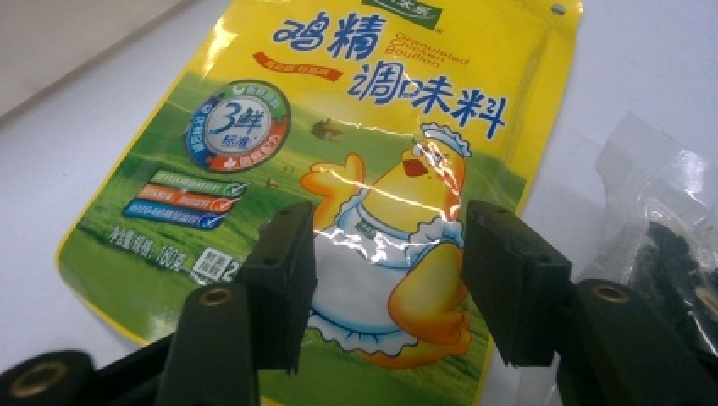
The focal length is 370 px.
Which is closer: the point at [468, 357], the point at [266, 115]?
That would be the point at [468, 357].
Is the point at [488, 217] in front of the pouch at [356, 170], as seen from the camera? True or false?
True.
How far off is the point at [43, 202] from whoever took this picture?
Roughly 14.7 centimeters.
How far is the point at [148, 129] from me, looking through this camera?
Roughly 14.1 centimeters from the viewpoint.
Say the depth of the point at [244, 71].
The camera is 14.9 centimeters from the point at [244, 71].
distance camera the point at [73, 90]
16.8 centimeters.
